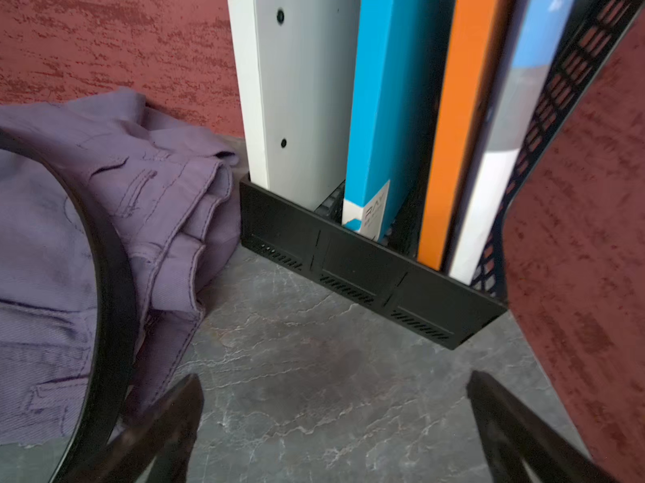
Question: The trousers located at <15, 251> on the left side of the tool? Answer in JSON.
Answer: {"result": true}

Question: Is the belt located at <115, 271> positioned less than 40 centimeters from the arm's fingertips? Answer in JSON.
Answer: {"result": true}

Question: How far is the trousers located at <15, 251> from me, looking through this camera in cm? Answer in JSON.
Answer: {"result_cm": 18.9}

